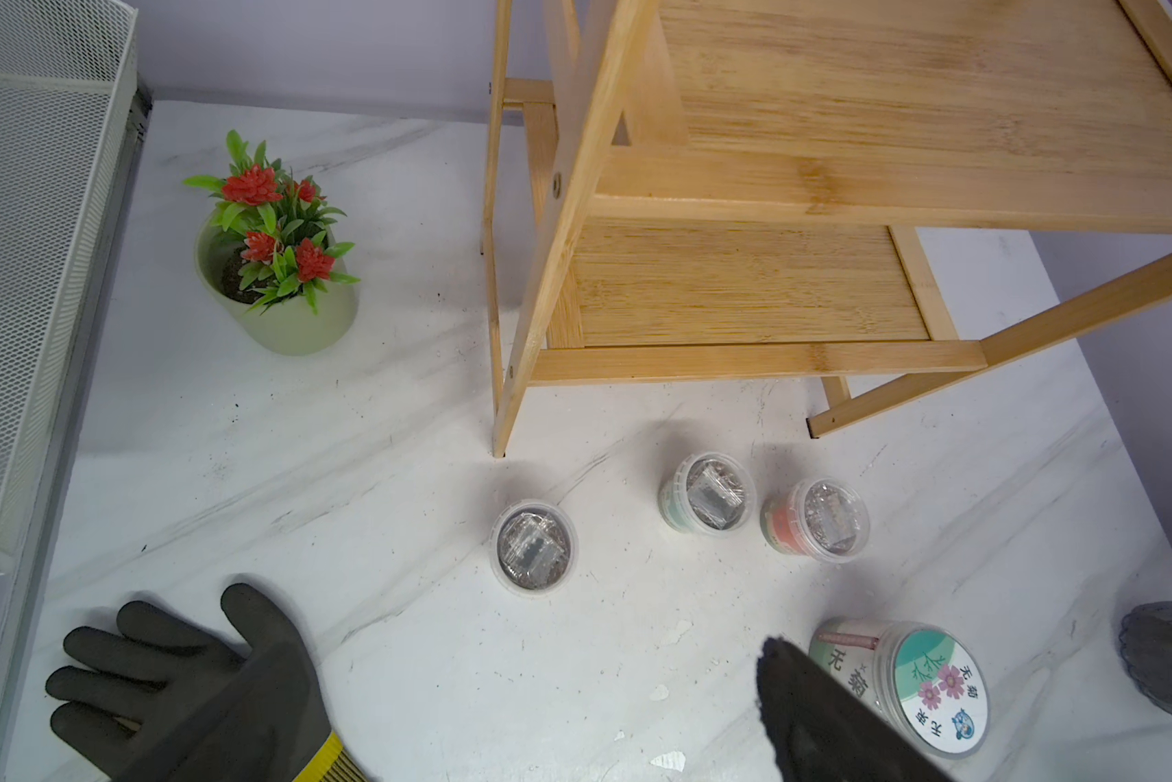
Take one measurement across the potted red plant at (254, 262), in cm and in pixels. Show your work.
Actual span ≈ 12.3 cm
Edge pixels: (216, 299), (324, 197)
Span in the image = √((324 − 216)² + (299 − 197)²) = 149 px
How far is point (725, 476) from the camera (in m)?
0.40
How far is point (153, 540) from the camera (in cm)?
37.3
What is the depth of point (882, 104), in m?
0.18
